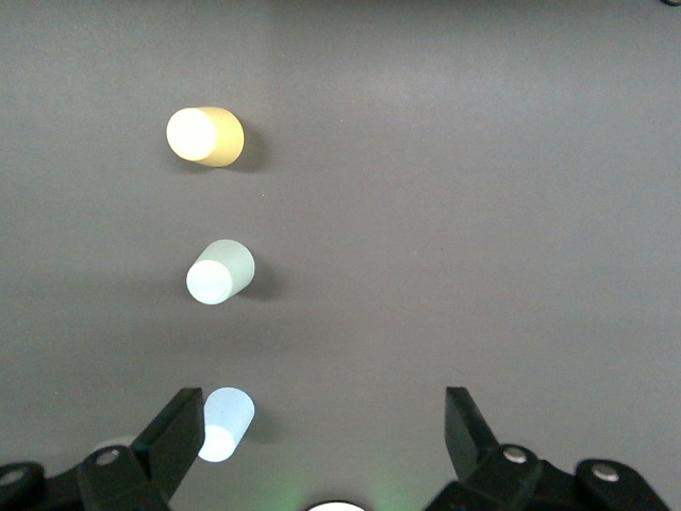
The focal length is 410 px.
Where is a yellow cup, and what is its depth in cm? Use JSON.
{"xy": [205, 136], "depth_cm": 45.5}
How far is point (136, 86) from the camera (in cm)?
51.7
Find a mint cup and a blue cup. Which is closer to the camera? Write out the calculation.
Mint cup: at (219, 273), depth ~ 49.3 cm
Blue cup: at (226, 423), depth ~ 55.6 cm
Depths: 49.3 < 55.6
Closer to the camera: mint cup
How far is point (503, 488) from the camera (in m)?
0.093
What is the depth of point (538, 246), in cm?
57.4
